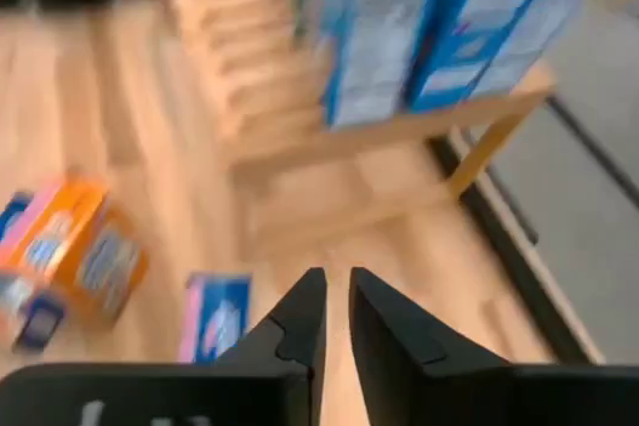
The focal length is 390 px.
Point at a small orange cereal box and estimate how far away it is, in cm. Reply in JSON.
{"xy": [68, 248], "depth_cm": 24.8}
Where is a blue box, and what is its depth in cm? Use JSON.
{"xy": [474, 20], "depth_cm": 19.6}
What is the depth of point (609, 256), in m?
1.41
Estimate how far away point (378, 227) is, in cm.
41.4
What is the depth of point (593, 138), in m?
1.67
